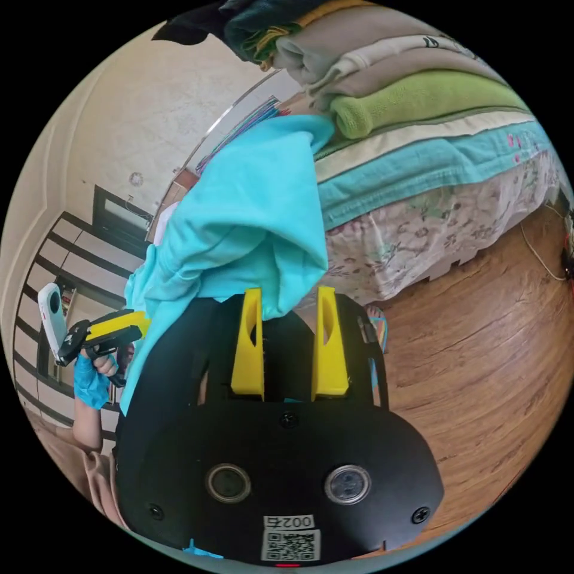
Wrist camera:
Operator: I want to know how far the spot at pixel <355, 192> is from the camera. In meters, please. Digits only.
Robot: 0.150
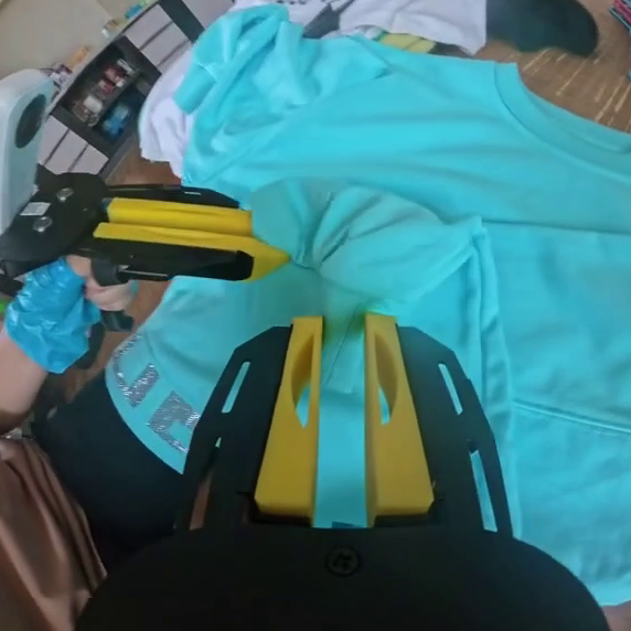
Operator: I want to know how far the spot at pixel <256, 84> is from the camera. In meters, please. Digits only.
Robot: 0.338
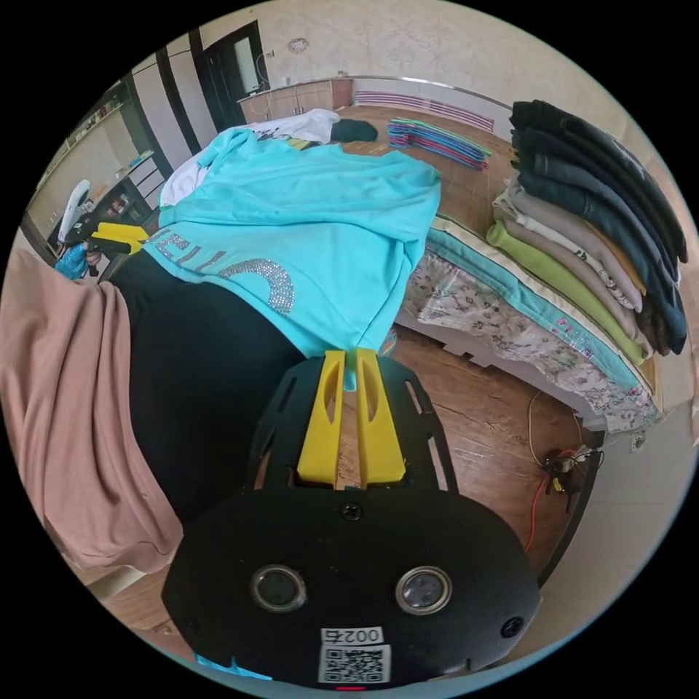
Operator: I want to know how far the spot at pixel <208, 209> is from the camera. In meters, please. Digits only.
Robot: 0.318
